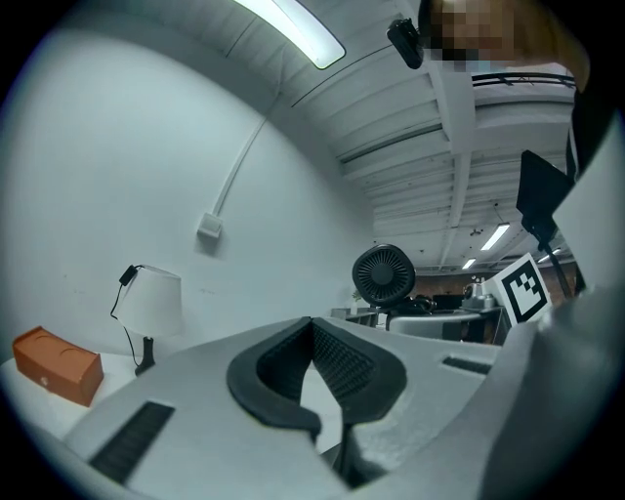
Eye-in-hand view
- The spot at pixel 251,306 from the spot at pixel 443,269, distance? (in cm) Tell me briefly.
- Estimated: 651 centimetres.
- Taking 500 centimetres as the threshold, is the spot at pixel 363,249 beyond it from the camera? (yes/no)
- No.
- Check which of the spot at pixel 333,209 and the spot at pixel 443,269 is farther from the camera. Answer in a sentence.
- The spot at pixel 443,269 is more distant.
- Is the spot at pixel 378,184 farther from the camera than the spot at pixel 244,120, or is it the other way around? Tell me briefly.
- The spot at pixel 378,184, I'd say.
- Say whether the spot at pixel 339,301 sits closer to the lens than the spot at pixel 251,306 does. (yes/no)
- No.
